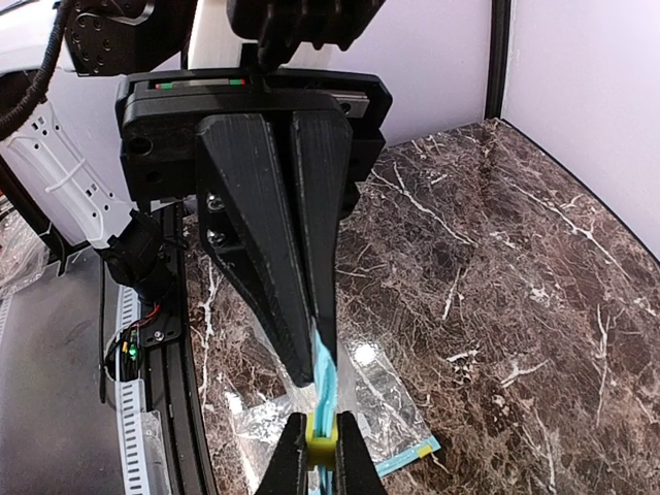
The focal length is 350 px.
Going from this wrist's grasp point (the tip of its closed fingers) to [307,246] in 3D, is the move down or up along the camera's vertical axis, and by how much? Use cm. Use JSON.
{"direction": "up", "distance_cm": 5.2}

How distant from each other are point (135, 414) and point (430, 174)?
23.43 inches

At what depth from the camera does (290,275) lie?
0.305ft

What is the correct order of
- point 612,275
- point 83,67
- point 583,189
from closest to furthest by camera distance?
point 83,67, point 612,275, point 583,189

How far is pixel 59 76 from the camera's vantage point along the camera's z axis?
41.6 cm

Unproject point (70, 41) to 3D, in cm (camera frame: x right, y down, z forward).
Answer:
(-15.1, -12.5, 15.1)

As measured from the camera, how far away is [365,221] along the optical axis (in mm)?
546

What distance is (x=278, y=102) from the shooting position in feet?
0.34

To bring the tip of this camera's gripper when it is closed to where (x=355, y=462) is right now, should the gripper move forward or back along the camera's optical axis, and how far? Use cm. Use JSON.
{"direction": "back", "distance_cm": 2.7}

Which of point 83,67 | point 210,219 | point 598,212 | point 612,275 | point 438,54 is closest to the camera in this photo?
point 210,219

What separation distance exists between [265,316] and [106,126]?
1.891ft

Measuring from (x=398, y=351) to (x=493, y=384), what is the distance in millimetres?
121

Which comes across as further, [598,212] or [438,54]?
[438,54]

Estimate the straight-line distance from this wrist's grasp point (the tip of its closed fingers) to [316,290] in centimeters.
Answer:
4.1

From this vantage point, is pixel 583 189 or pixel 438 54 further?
pixel 438 54

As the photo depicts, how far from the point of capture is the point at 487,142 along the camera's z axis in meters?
0.63

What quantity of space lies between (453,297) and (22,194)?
0.76m

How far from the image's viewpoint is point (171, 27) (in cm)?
16.0

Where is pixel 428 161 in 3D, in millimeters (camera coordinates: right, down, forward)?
(199, -160, 617)

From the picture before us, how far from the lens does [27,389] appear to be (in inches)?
16.67

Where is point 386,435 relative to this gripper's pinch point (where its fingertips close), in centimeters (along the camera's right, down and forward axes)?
(7.0, 14.7, 24.3)

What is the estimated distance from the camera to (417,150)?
64.5cm

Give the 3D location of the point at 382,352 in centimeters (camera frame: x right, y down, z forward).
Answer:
(7.3, 12.3, 40.3)

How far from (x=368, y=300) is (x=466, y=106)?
531 mm

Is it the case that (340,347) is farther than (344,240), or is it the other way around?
(344,240)

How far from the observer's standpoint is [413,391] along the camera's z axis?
36.5 cm
